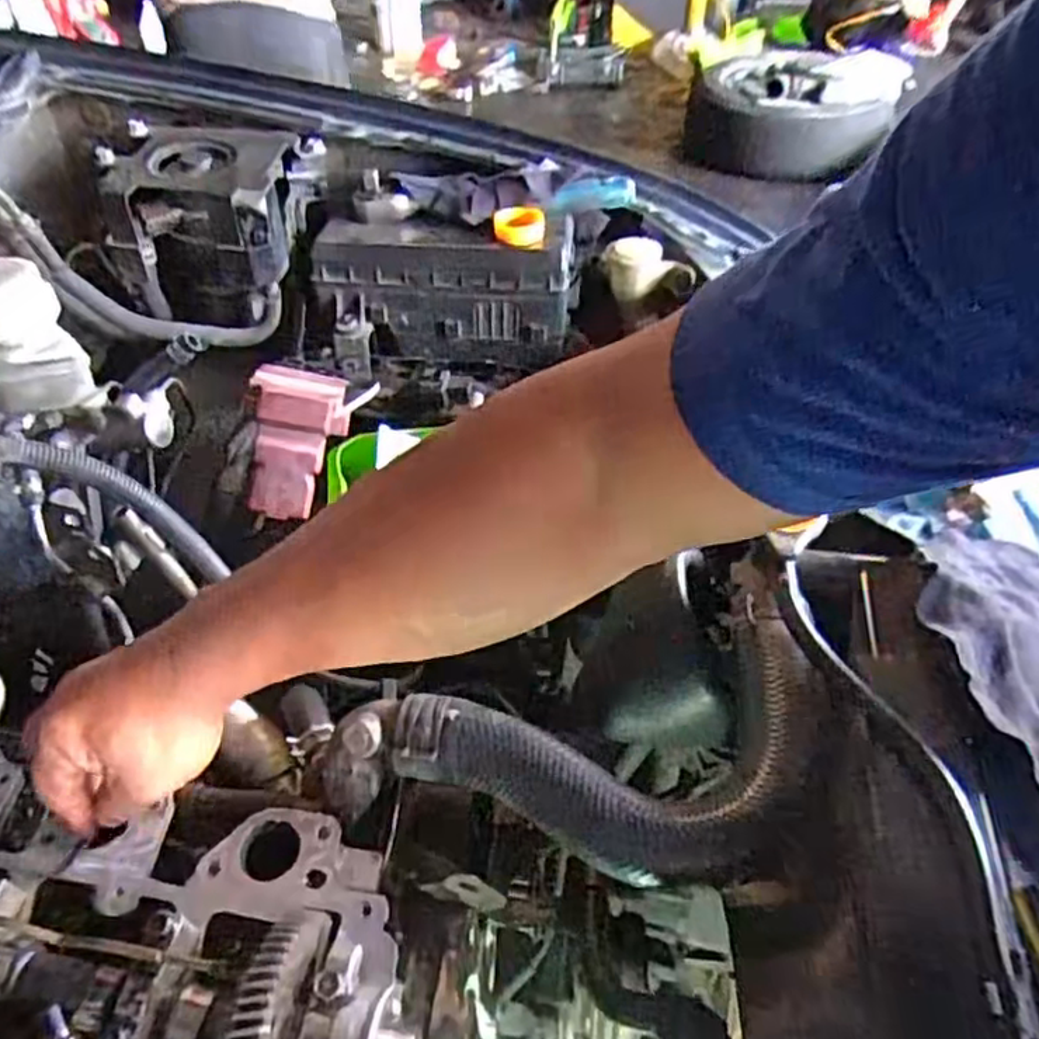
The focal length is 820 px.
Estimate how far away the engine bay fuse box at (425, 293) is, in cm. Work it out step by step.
Edge pixels: (313, 288), (573, 286)
Real span ≈ 22.9 cm
Span in the image = √((573 − 313)² + (288 − 286)²) = 260 px
Distance = focal length × real span ÷ span in the image = 820 × 22.9 ÷ 260 = 72.2 cm
